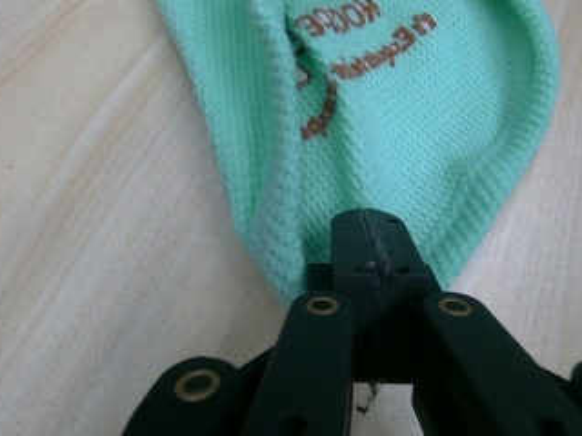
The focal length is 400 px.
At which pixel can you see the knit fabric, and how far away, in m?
[399,137], 0.107 m

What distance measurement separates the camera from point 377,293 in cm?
7.5

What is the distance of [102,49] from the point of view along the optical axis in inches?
5.15

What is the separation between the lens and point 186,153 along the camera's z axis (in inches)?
4.79

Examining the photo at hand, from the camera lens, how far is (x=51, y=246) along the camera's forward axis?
11.3cm

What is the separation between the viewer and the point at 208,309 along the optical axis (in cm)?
10.9

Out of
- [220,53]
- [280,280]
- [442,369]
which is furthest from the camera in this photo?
[220,53]

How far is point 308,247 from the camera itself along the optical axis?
9.6 cm

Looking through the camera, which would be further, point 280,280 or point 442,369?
point 280,280

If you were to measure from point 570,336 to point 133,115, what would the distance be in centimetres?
14.7

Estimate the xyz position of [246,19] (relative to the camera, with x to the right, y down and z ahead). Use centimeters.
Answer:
(-1.2, -5.6, 11.2)

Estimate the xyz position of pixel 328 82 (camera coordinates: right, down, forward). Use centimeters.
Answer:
(1.0, -3.5, 10.3)

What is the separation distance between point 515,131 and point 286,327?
0.107m

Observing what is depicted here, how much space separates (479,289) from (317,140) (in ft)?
0.208

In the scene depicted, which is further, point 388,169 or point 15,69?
point 15,69

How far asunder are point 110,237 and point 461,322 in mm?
94

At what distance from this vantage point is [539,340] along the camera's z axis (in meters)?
0.108

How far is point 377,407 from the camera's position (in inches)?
3.69
